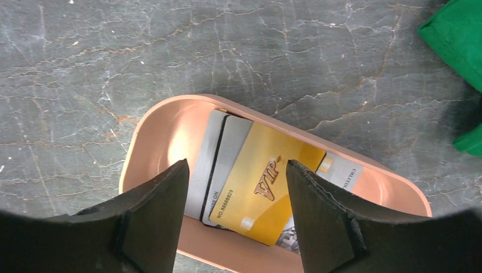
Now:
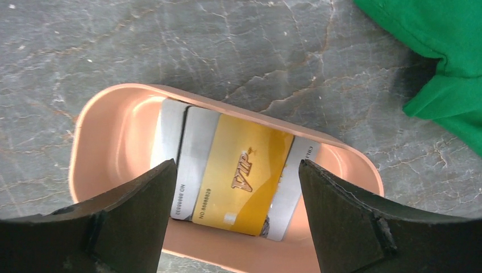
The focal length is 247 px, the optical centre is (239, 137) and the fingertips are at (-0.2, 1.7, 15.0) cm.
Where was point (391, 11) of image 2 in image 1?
[457, 47]
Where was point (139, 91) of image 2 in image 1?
[195, 102]
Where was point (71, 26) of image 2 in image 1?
[128, 26]
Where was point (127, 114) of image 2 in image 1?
[175, 120]
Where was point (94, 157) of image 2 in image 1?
[141, 159]
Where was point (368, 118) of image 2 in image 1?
[413, 146]
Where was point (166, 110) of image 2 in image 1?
[211, 119]
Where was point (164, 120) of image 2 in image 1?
[209, 130]
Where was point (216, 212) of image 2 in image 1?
[235, 216]
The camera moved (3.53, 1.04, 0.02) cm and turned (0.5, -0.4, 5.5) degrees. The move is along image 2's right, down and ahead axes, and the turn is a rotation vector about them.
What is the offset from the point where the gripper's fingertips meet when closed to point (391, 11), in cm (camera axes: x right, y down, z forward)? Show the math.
Match in image 1: (457, 47)
Lens distortion: small
Corrected for the turn = (457, 47) rotated by (-0.5, 0.4, -5.5) degrees = (450, 28)
Shift in x = 450 - 391 = 59 px
Pixels from centre = 450 - 239 = 211 px
Depth = (focal length * move right - pixels from centre * move ahead) / shift = (247 * 3.53 - 211 * 0.02) / 59 = (871.91 - 4.22) / 59 = 867.69 / 59 = 14.7 cm
Right of the camera ≈ 9.2 cm
Down from the camera ≈ -7.6 cm
From the fingertips = (right, down, depth) - fingertips = (9.2, -7.6, 14.7) - (-0.2, 1.7, 15.0) = (9.4, -9.3, -0.3) cm
Is that point where the fingertips would close? no
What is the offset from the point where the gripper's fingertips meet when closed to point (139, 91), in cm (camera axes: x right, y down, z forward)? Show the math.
Match in image 1: (195, 102)
Lens distortion: small
Corrected for the turn = (195, 102) rotated by (-0.5, 0.4, -5.5) degrees = (194, 109)
Shift in x = 194 - 139 = 55 px
Pixels from centre = 194 - 239 = -45 px
Depth = (focal length * move right - pixels from centre * move ahead) / shift = (247 * 3.53 - (-45) * 0.02) / 55 = (871.91 - (-0.9)) / 55 = 872.81 / 55 = 15.9 cm
Right of the camera = (x - centre x) * depth / focal length = (139 - 239) * 15.9 / 247 = -6.4 cm
Down from the camera = (y - centre y) * depth / focal length = (91 - 137) * 15.9 / 247 = -3.0 cm
From the fingertips = (right, down, depth) - fingertips = (-6.4, -3.0, 15.9) - (-0.2, 1.7, 15.0) = (-6.2, -4.7, 0.9) cm
Is that point where the fingertips would close? no
